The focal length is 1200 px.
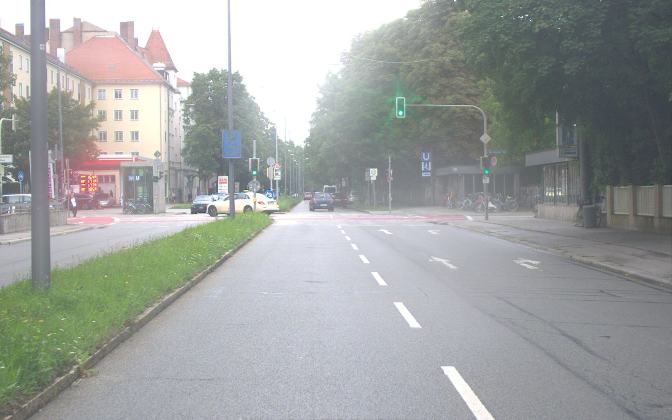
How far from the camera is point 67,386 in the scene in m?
8.78

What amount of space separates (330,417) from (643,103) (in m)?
31.3

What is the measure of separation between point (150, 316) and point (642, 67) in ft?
82.1

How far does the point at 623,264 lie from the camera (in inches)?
985

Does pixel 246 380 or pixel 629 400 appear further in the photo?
pixel 246 380

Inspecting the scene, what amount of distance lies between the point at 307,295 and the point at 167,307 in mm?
3261

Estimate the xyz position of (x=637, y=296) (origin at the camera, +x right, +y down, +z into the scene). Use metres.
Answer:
(4.58, 1.37, 18.07)

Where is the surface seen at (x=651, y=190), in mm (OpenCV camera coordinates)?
(9912, -462, 37454)

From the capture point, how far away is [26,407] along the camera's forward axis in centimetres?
761

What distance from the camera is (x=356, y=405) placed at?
338 inches

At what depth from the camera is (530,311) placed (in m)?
15.2

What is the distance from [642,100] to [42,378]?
36027 mm

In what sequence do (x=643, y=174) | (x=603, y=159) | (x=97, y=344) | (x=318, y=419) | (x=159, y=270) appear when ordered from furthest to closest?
(x=603, y=159) → (x=643, y=174) → (x=159, y=270) → (x=97, y=344) → (x=318, y=419)

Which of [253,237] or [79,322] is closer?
[79,322]

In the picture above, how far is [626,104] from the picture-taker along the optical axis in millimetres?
38791

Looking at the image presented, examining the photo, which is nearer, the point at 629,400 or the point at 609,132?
the point at 629,400

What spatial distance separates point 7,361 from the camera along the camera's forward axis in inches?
331

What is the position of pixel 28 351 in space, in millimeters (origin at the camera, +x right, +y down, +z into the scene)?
(-2152, 1022, 8451)

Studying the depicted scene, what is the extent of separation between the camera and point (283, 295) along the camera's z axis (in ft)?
57.0

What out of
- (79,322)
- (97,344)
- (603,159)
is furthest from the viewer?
(603,159)

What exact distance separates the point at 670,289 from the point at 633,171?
66.8ft

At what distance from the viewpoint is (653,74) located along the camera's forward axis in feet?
114

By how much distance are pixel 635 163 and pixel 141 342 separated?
2867 centimetres
